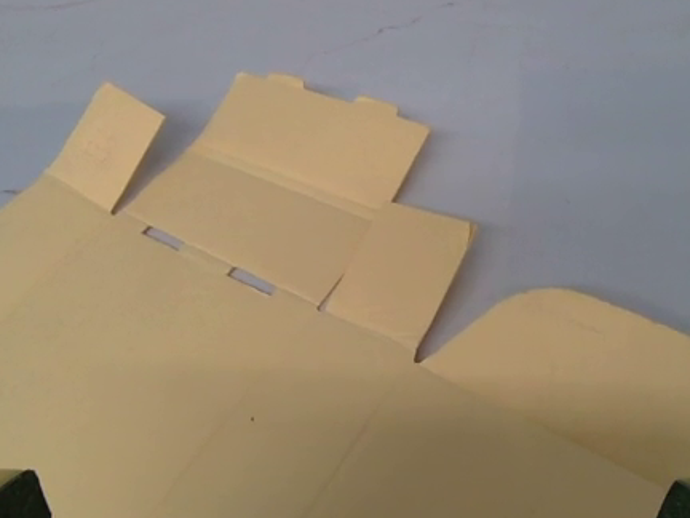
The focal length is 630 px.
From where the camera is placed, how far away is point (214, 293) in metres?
0.218

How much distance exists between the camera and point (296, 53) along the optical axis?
12.18 inches

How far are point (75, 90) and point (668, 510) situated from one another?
31.8 cm

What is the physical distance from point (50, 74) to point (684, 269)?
0.314 metres

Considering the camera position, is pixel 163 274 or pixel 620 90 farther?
pixel 620 90

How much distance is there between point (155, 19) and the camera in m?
0.353

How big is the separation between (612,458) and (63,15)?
37.6 centimetres

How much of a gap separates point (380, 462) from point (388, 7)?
240 millimetres

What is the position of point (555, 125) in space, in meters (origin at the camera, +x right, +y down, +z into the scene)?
(0.082, -0.052, 0.247)

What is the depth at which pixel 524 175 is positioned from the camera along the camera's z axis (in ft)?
0.762

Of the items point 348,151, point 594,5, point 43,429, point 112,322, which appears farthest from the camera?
point 594,5

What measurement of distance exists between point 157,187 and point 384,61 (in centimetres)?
11.8

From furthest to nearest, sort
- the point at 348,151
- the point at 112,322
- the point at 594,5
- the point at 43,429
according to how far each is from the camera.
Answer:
the point at 594,5 → the point at 348,151 → the point at 112,322 → the point at 43,429

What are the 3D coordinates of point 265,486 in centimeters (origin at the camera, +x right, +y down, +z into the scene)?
(-2.2, 6.3, 17.0)

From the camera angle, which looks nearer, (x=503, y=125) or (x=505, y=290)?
(x=505, y=290)

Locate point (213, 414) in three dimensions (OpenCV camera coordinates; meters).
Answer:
(-0.040, 0.047, 0.187)

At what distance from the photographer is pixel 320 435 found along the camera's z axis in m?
0.178

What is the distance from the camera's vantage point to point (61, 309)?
0.737 ft

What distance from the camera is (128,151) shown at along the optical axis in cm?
25.7

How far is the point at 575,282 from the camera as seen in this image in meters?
0.198

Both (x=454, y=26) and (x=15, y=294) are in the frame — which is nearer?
(x=15, y=294)

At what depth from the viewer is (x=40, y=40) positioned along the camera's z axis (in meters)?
0.361

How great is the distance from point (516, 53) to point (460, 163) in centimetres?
7.5
